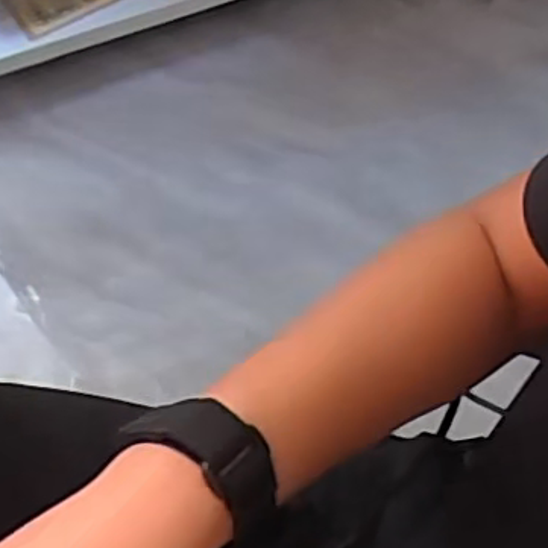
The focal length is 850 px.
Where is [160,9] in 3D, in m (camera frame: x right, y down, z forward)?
(-0.184, -0.428, 1.348)

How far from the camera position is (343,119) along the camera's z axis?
142.3cm

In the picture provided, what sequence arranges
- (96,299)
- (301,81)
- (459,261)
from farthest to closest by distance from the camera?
1. (301,81)
2. (96,299)
3. (459,261)

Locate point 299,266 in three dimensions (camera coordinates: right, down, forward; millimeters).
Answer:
(41, -14, 1357)

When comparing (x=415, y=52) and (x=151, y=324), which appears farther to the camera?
(x=415, y=52)

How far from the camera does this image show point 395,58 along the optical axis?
1453 millimetres

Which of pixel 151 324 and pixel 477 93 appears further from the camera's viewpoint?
pixel 477 93

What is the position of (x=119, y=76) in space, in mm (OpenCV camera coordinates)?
(-251, -321, 1362)

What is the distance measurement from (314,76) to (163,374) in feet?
1.821

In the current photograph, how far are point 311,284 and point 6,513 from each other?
86.4 centimetres

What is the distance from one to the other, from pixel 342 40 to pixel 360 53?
40mm

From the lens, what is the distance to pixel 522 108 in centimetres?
145.0

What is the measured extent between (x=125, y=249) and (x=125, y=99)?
0.254 m

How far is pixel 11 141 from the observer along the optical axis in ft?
4.428

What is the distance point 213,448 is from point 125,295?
3.276ft

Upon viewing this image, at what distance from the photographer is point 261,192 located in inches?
53.29

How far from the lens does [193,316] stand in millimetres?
1317

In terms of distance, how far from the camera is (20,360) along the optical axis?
4.098ft

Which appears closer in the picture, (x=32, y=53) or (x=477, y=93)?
(x=32, y=53)

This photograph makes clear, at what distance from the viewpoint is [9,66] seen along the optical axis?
1298 millimetres

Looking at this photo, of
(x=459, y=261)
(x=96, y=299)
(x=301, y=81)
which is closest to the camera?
(x=459, y=261)

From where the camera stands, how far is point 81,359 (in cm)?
127.6

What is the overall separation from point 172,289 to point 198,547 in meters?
1.014
